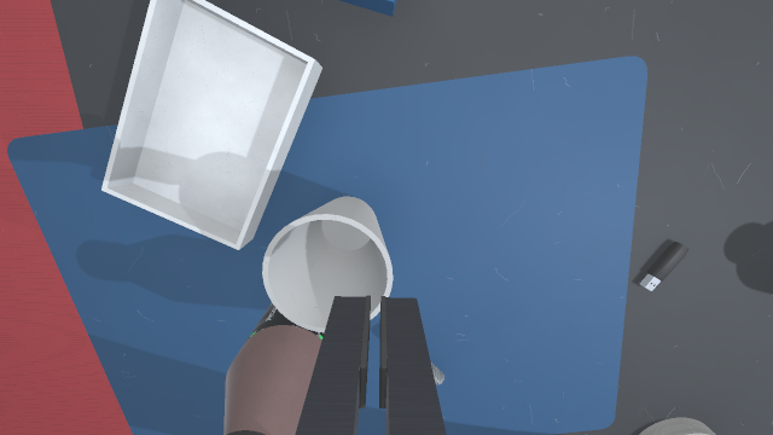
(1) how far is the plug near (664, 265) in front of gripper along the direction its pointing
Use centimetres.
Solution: 13.0
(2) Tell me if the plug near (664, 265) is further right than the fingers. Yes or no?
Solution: Yes
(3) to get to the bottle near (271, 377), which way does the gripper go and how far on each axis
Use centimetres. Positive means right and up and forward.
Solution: -5.0, -4.4, 1.5
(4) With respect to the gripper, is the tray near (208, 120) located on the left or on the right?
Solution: left
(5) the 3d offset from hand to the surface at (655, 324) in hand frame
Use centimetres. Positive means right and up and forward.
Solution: 25.8, -10.5, 13.9
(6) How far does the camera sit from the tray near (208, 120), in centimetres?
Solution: 23.1
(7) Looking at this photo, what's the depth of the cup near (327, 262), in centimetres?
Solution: 23.3
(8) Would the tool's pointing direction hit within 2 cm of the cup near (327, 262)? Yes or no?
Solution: No
